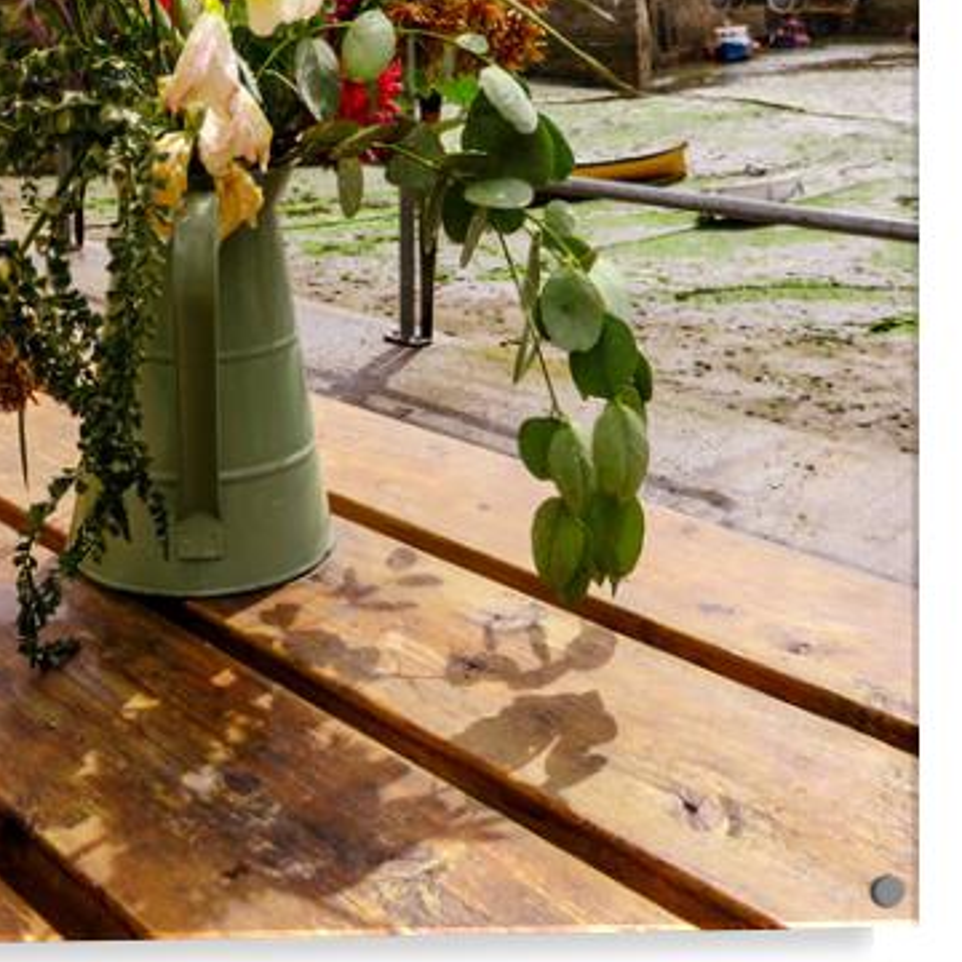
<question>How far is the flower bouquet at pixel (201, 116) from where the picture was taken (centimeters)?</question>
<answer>123.0 cm</answer>
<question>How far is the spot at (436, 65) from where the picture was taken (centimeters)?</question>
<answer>136.6 cm</answer>
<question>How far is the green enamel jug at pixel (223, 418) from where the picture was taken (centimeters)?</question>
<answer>136.0 cm</answer>
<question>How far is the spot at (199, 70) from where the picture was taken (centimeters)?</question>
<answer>119.7 cm</answer>
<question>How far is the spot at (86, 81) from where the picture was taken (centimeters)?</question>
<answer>125.3 cm</answer>
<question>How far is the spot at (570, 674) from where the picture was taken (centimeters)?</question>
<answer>131.5 cm</answer>
